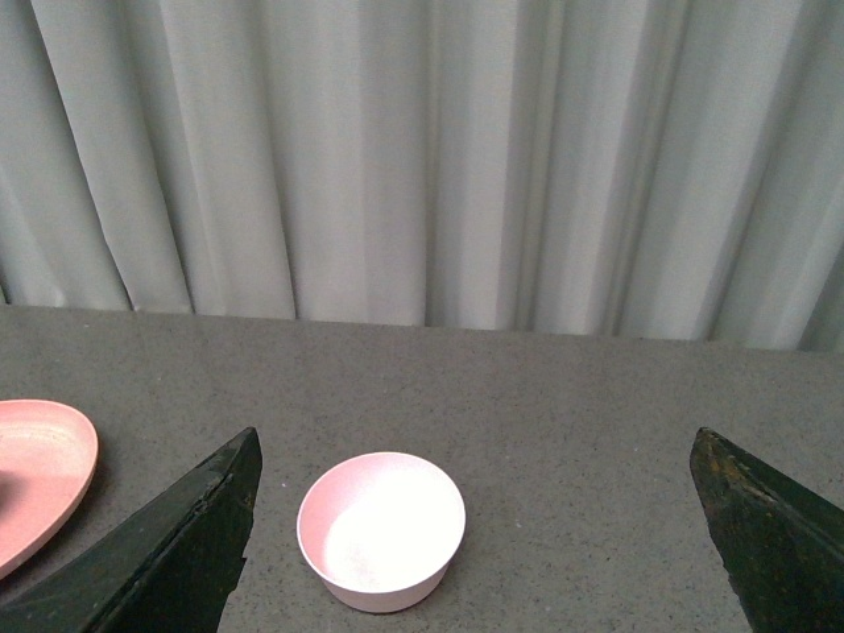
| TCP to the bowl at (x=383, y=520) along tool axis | 21.7 centimeters |
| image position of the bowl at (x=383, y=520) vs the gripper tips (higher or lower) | Lower |
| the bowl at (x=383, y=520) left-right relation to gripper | Left |
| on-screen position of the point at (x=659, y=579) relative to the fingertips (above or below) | Below |
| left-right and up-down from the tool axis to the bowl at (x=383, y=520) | 4.1 centimeters left; 28.7 centimeters down |
